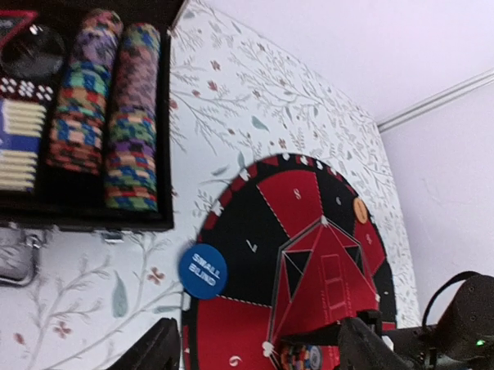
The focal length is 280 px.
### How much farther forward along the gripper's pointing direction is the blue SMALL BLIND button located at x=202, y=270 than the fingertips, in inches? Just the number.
4.7

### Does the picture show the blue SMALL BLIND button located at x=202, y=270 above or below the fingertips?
above

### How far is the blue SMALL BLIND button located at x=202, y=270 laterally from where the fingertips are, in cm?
left 5.0

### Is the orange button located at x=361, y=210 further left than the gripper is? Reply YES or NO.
NO

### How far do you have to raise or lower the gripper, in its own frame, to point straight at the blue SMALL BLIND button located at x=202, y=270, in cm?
down 7.5

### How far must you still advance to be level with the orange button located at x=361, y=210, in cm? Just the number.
37.1

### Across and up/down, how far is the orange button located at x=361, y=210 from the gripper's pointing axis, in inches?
right 7.4, down 6.1

